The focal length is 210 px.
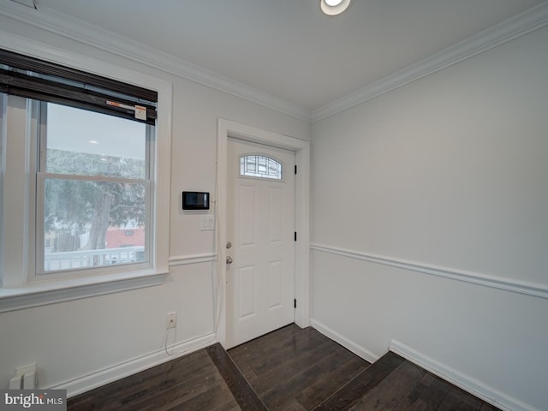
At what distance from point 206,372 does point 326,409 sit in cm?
88

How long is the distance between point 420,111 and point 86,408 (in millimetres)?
3101

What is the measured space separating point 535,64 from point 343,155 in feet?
4.35

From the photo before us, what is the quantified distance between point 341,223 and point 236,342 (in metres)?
1.65

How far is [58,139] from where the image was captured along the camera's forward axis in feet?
4.65

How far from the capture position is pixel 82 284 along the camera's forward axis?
4.53 feet

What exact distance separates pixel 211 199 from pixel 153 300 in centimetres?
92

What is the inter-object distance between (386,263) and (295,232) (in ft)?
3.48

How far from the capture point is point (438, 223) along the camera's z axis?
5.23 ft

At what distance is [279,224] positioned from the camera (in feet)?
8.19

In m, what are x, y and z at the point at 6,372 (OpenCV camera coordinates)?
(-1.56, 0.98, 1.24)

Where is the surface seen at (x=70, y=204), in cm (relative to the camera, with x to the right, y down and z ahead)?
(-138, -1, 144)

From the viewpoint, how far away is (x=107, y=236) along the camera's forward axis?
5.10 feet

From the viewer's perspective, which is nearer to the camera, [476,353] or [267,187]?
[476,353]

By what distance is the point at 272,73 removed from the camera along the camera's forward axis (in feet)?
6.10

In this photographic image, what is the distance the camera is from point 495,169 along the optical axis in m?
1.36

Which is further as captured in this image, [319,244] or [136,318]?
[319,244]

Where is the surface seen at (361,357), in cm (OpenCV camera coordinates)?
(85, 146, 204)

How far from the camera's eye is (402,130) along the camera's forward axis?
1814mm

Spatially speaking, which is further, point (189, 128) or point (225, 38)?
point (189, 128)

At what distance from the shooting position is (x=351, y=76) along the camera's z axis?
6.18 ft
